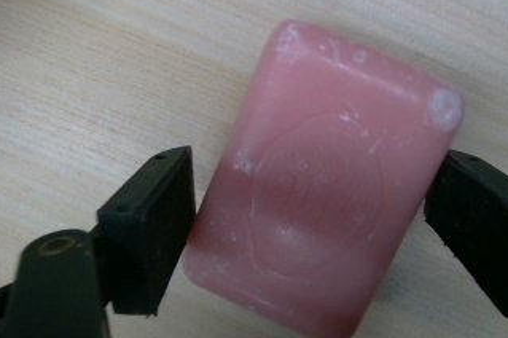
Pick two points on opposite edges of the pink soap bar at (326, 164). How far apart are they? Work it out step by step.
Physical size: about 6.8 cm
Endpoints: (259, 311), (378, 51)
Size in pixels = sqrt((378 - 259)^2 + (311 - 51)^2) = 286 px
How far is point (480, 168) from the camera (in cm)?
7.8
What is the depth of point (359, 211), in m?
0.074
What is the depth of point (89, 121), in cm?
12.0
